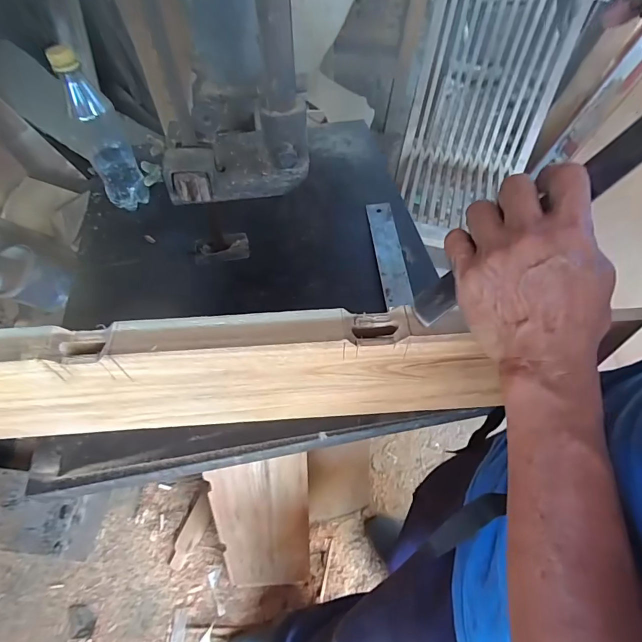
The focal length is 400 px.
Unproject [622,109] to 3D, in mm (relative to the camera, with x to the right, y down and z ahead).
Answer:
(895, -629, 1186)

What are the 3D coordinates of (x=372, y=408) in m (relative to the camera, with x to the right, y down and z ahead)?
(0.054, 0.092, 0.420)

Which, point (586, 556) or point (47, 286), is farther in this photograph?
point (47, 286)

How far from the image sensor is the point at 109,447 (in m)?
0.41

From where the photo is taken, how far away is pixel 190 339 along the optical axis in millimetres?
307

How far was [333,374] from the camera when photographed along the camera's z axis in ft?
1.14

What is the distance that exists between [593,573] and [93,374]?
35.2 cm

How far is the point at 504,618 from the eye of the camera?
0.36 m

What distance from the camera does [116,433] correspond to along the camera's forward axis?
0.42 m

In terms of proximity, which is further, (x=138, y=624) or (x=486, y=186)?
(x=486, y=186)

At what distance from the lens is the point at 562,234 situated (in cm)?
22.7

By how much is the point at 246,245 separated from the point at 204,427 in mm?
271

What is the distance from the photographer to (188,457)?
1.326 feet

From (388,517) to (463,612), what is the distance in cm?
77.8

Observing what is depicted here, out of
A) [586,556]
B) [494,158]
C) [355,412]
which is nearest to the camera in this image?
[586,556]

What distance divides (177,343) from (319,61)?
1.08 meters

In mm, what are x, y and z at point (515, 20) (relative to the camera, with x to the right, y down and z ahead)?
(537, -831, 1103)

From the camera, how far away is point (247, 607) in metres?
1.04

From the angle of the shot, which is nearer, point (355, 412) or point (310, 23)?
point (355, 412)

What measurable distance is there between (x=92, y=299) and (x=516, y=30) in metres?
1.30

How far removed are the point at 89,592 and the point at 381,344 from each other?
48.26 inches

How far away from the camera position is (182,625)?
3.357ft

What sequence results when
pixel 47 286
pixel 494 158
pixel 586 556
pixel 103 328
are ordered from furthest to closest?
pixel 47 286 → pixel 494 158 → pixel 103 328 → pixel 586 556
